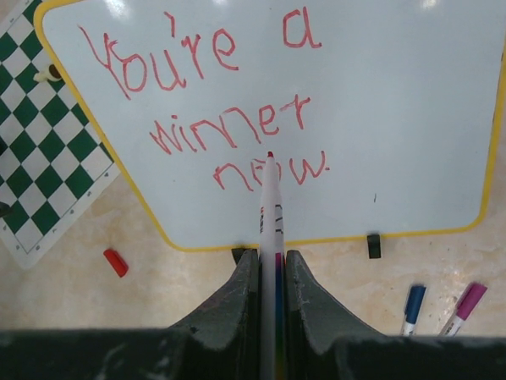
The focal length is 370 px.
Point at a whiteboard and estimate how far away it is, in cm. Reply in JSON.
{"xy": [347, 85], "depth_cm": 28.3}
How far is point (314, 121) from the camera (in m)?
0.31
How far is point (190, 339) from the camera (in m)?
0.03
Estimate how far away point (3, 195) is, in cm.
53.5
